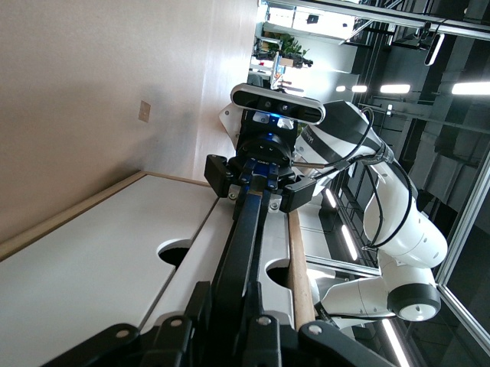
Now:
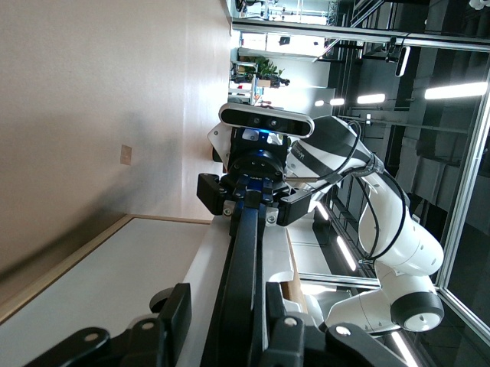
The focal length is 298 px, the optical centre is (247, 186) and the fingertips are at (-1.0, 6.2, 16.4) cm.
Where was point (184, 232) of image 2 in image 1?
[194, 191]
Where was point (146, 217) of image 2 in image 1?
[159, 175]
